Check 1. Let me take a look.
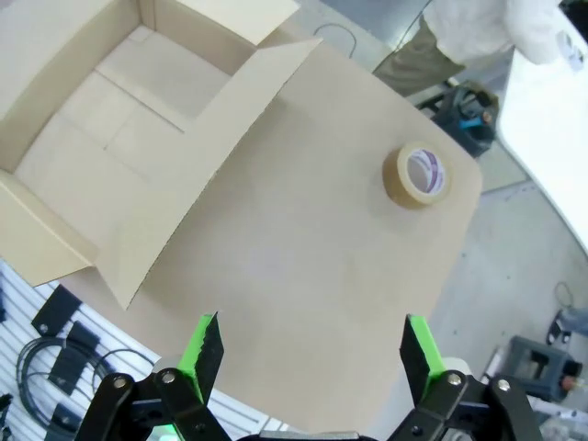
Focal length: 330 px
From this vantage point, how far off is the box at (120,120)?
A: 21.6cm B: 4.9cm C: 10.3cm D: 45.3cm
D
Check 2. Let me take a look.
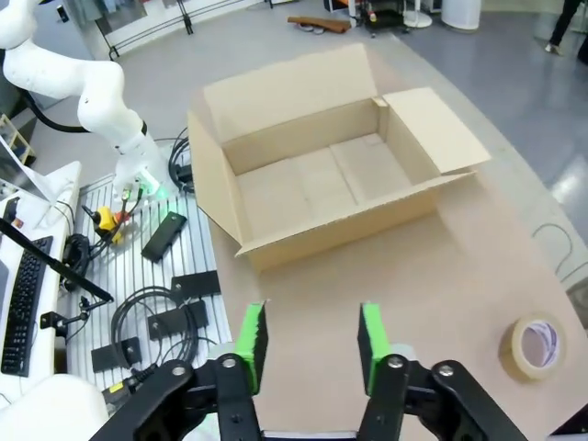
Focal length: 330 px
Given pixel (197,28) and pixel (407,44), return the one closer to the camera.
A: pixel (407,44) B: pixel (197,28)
A
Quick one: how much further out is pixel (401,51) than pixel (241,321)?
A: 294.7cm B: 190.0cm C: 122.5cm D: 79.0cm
B
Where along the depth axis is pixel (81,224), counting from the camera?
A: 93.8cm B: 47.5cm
A
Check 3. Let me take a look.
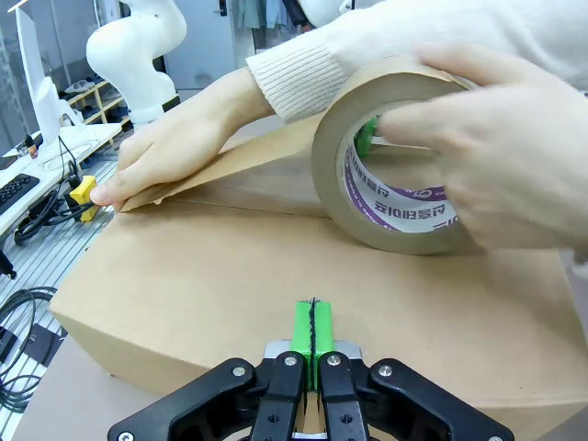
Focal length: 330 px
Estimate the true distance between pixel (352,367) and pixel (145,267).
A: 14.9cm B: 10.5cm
A
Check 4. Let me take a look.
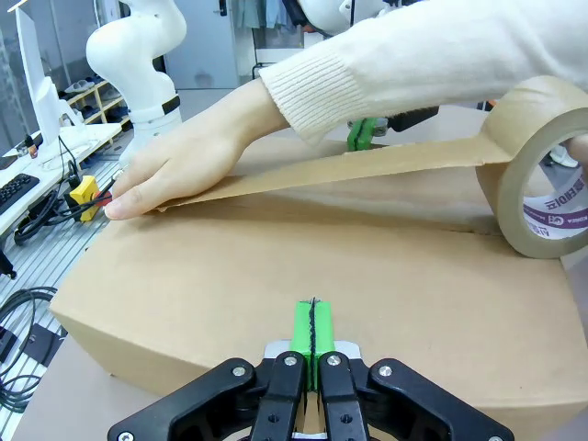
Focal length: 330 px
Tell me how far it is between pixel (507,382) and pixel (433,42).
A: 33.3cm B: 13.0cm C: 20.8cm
C
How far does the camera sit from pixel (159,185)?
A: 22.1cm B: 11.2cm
A
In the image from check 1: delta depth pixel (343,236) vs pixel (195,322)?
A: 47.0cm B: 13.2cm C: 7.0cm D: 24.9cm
C
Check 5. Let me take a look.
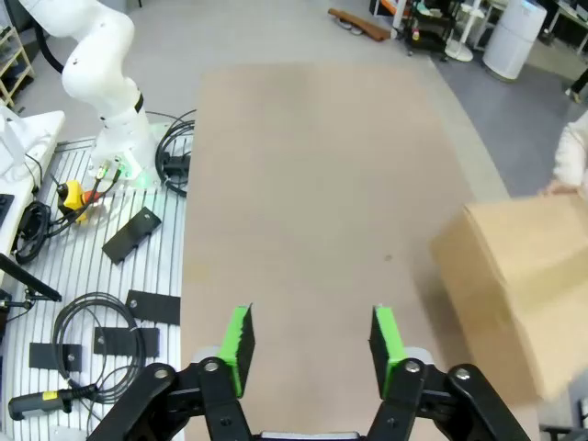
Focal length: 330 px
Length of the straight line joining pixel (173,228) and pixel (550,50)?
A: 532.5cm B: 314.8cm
A
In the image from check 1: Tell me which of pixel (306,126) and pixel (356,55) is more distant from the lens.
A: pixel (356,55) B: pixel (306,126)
A
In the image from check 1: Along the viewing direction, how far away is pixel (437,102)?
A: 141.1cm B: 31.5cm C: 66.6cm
A
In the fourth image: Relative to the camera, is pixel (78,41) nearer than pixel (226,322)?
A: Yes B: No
B
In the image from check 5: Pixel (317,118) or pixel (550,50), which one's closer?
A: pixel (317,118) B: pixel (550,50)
A
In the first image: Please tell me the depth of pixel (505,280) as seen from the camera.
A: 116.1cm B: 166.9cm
B
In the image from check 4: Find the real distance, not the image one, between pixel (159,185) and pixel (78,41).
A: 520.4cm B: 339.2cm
B
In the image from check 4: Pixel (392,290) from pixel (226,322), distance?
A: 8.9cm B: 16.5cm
A
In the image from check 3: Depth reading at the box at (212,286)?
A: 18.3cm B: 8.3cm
A
